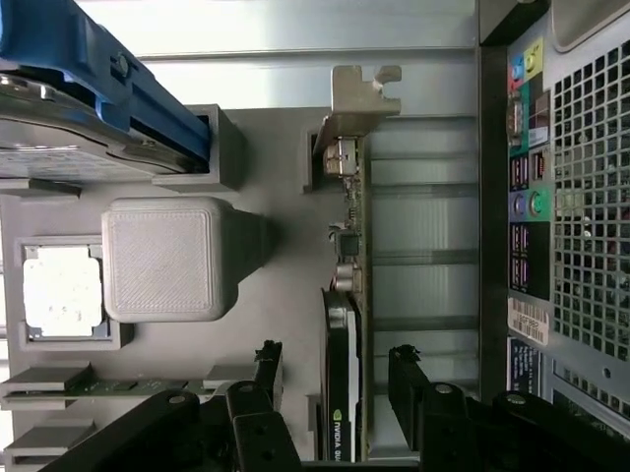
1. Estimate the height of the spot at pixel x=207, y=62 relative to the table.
Roughly 0 mm
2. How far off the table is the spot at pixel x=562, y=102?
Roughly 61 mm
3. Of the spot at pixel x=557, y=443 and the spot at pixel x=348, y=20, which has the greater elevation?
The spot at pixel x=557, y=443
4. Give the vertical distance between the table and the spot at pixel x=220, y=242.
Roughly 144 mm
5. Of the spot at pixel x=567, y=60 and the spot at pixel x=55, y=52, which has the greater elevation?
The spot at pixel x=55, y=52
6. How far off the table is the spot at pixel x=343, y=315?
Roughly 79 mm
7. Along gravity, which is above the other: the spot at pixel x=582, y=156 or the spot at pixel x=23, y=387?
The spot at pixel x=582, y=156
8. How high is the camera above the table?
Roughly 231 mm
